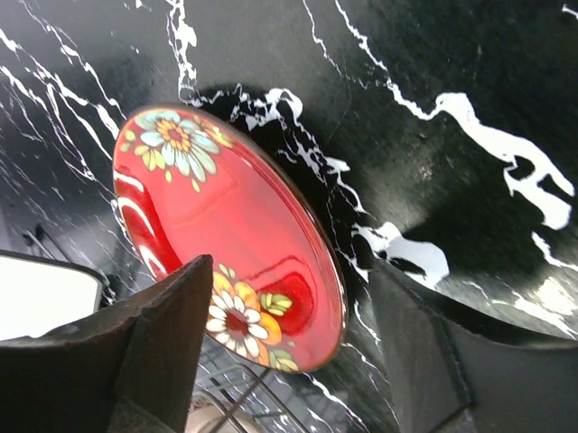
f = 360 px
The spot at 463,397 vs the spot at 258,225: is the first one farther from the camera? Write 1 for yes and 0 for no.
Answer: 0
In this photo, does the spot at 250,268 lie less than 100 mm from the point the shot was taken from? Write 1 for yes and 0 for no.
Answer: 0
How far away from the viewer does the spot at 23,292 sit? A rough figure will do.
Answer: 324 mm, roughly.
